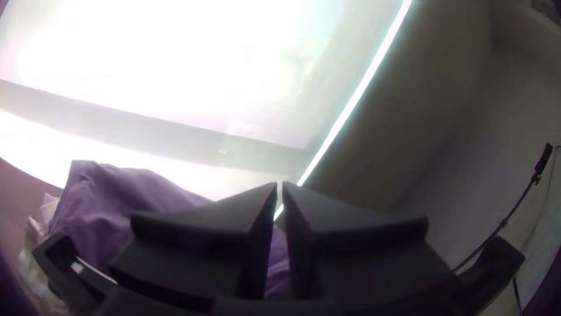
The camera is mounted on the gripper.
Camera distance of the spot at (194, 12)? about 27.1 cm
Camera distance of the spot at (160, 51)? about 28.5 cm
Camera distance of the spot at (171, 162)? about 40.9 cm
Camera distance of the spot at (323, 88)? about 44.9 cm
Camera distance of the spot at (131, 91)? about 29.7 cm
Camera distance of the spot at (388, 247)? about 3.8 cm
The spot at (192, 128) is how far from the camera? about 39.1 cm
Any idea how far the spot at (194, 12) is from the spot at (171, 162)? about 32.0 cm
